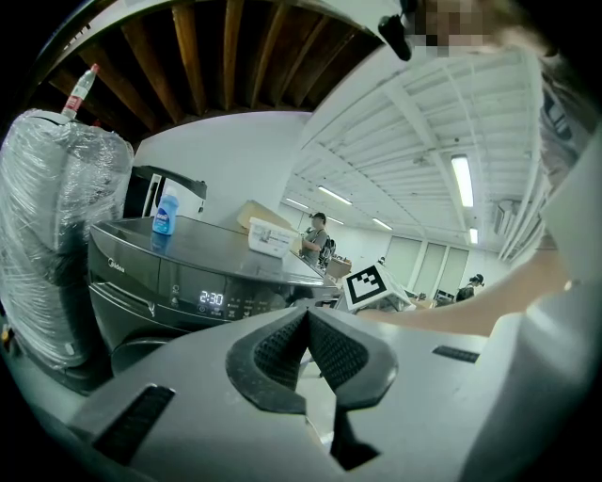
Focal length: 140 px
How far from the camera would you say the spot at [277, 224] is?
1.13 m.
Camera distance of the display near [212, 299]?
0.22 m.
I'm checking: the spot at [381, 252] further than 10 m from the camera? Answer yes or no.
No.
